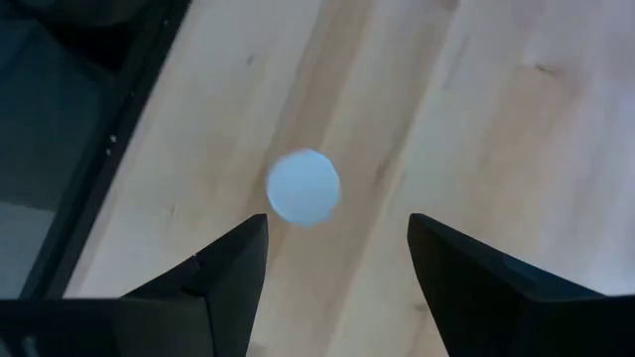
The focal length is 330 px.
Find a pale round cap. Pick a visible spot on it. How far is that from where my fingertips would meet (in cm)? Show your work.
Where the fingertips would meet: pixel (346, 233), depth ≈ 10.9 cm
Pale round cap: pixel (304, 186), depth ≈ 11.7 cm
Ahead = object depth - fingertip depth = 11.7 - 10.9 = 0.8 cm
Right of the fingertips ≈ -1.5 cm
Down from the fingertips ≈ -1.5 cm
Distance = √(ahead² + right² + down²) = √(0.8² + (-1.5)² + (-1.5)²) = 2.3 cm
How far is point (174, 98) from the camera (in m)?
0.17
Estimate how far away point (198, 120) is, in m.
0.17
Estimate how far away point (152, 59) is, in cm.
16.9
